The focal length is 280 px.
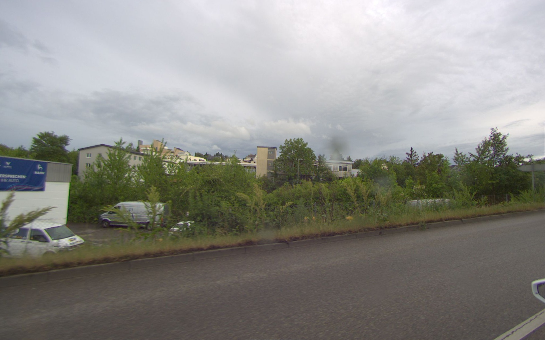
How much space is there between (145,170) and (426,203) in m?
29.1

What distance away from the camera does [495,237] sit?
6.97 meters

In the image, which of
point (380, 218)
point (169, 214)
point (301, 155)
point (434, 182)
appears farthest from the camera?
point (301, 155)

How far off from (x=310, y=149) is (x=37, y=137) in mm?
70036

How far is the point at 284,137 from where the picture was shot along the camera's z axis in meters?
71.9

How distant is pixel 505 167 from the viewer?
25.6 meters

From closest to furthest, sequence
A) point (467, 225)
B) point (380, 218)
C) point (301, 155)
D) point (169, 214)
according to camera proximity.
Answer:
1. point (169, 214)
2. point (380, 218)
3. point (467, 225)
4. point (301, 155)

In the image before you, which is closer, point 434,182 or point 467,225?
point 467,225

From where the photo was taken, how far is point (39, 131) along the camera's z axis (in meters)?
71.8

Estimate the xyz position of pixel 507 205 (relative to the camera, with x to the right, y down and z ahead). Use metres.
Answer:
(9.88, 1.36, 11.85)

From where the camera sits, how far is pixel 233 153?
31.3 m

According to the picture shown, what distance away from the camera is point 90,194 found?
31.9m

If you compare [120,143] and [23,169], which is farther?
[120,143]

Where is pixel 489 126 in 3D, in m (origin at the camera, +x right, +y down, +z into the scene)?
(21.08, -4.32, 27.46)

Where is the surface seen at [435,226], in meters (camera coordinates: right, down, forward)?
(4.76, 1.56, 8.29)

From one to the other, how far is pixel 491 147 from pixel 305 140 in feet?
150

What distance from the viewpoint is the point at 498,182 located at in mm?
26692

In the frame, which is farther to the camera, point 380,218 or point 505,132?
point 505,132

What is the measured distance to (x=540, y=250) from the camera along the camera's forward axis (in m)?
5.82

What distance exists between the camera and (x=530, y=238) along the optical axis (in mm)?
6809

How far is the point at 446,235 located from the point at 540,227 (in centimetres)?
390

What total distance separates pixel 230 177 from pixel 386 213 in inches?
850

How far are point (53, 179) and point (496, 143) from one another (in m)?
37.7
